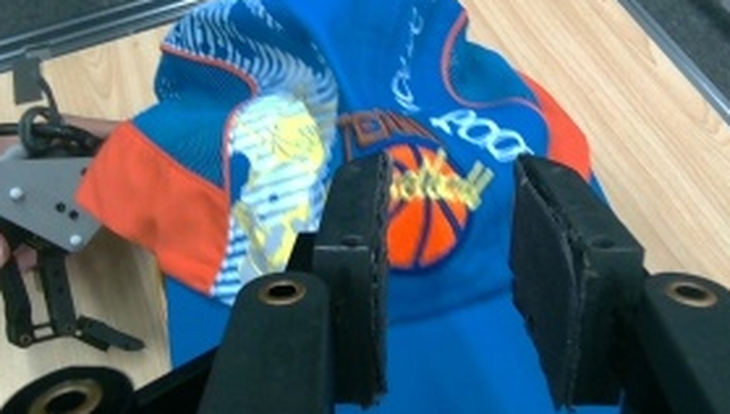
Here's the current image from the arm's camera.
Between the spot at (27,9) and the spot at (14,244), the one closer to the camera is the spot at (14,244).
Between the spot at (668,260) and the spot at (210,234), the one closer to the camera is the spot at (210,234).
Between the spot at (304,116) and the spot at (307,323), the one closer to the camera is the spot at (307,323).
